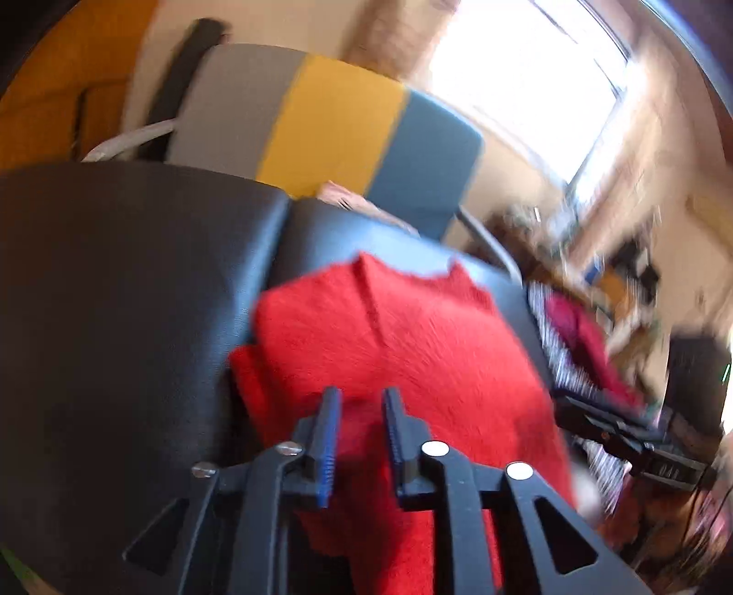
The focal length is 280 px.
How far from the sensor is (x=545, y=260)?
1070 millimetres

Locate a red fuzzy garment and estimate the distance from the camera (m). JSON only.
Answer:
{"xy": [390, 330], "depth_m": 0.167}

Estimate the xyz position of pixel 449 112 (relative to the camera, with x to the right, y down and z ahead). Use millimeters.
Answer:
(318, -757, 800)

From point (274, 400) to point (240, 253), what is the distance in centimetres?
17.8

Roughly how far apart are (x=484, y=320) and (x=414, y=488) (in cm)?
18.0

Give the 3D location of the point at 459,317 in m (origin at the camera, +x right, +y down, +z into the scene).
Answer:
(0.073, 0.001, 0.204)

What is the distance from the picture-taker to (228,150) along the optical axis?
75.1cm

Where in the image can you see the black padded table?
(115,284)

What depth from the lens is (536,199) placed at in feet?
4.304

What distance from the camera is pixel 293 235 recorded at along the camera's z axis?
317 mm

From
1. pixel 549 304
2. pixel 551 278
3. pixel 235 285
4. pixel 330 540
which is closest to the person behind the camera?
pixel 330 540

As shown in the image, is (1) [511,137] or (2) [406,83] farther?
(1) [511,137]

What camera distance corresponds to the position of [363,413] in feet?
0.398

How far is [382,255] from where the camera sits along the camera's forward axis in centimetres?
37.1

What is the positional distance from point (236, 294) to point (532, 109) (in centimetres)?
171.6

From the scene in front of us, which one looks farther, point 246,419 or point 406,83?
point 406,83

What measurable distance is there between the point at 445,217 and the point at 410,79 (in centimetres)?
60.6

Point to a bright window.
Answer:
(527, 73)

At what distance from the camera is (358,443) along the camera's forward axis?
4.26 inches

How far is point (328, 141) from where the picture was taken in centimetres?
80.0
